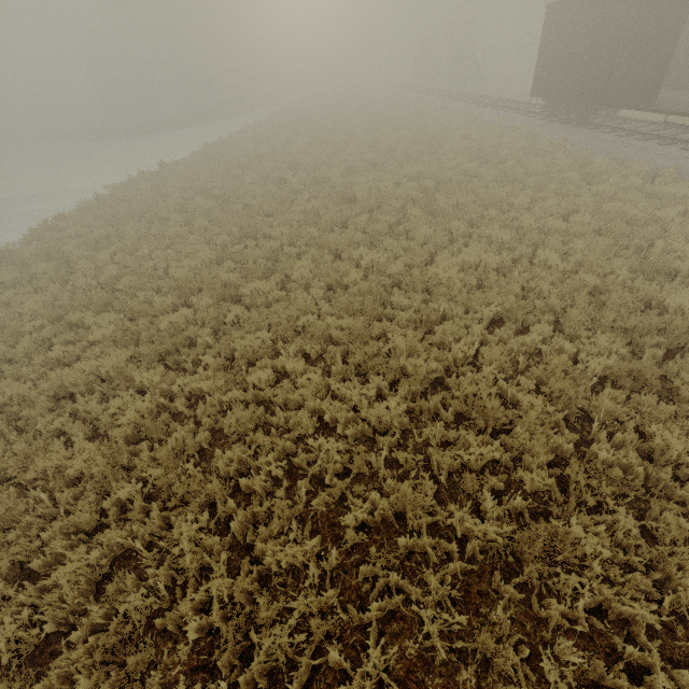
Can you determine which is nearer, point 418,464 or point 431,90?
point 418,464

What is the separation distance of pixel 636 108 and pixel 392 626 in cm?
1874

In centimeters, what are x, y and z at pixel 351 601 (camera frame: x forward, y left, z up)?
(404, -8, -301)

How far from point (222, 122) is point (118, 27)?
20149mm

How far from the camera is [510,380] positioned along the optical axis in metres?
6.06

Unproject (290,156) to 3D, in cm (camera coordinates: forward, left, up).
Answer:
(2136, 337, 1165)

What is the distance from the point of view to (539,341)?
6871mm

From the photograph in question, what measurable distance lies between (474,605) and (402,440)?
2.17 m

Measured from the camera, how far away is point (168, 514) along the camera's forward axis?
15.6 feet

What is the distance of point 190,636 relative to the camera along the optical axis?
147 inches

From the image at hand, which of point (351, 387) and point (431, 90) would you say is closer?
point (351, 387)

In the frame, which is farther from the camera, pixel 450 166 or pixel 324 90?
pixel 324 90

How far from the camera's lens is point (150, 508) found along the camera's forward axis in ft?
17.0

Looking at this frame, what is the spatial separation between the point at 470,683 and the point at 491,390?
336 cm

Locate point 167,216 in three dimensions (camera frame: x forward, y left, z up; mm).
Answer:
(15695, 8068, 5812)

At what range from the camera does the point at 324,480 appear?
522cm

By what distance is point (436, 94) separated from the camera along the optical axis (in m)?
33.2

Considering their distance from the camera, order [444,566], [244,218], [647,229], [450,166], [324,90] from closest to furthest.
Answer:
[444,566] < [647,229] < [244,218] < [450,166] < [324,90]

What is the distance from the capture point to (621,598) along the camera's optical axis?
3549mm

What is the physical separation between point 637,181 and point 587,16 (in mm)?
9402

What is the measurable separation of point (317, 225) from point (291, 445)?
29.6 ft

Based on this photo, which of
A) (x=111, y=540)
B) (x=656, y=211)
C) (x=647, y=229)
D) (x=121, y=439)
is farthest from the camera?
(x=656, y=211)
